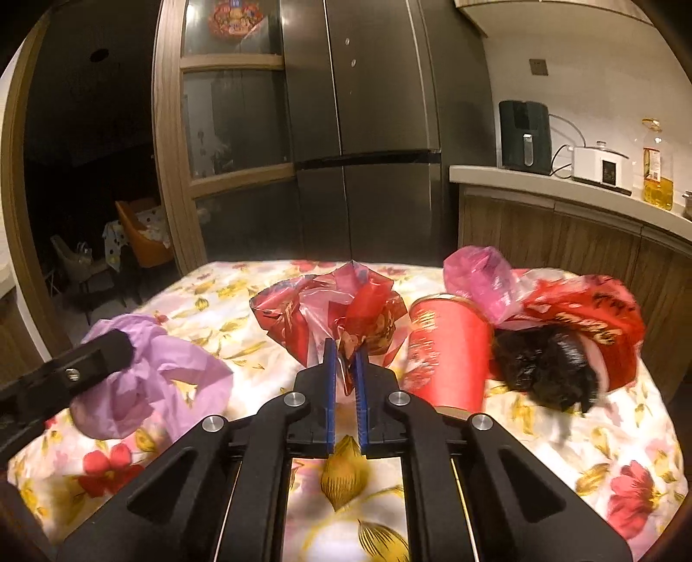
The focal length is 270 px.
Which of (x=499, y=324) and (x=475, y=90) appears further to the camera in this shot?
(x=475, y=90)

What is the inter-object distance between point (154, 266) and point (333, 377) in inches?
75.57

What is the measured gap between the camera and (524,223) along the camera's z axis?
64.0 centimetres

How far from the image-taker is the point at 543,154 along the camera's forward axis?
722 millimetres

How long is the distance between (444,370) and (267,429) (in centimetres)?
10.7

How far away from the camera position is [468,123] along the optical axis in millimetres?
781

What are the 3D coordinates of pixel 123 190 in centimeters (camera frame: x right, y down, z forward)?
(-211.4, -88.5, 179.7)

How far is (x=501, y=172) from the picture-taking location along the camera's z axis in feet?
2.05

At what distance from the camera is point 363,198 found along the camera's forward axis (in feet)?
2.98

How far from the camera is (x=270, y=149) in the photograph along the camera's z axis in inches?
45.81

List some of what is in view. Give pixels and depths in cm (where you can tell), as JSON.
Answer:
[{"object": "red plastic wrapper", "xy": [333, 315], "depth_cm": 13.3}, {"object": "floral tablecloth", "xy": [562, 466]}]

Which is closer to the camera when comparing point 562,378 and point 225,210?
point 562,378

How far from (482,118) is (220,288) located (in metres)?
1.15

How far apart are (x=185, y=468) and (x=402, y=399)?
0.221 ft

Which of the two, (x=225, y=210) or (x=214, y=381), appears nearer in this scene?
(x=214, y=381)

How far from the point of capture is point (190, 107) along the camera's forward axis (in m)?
0.81

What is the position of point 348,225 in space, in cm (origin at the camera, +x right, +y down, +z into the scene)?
(1.6, -22.5, 102.0)

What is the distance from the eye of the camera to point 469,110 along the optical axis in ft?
2.53
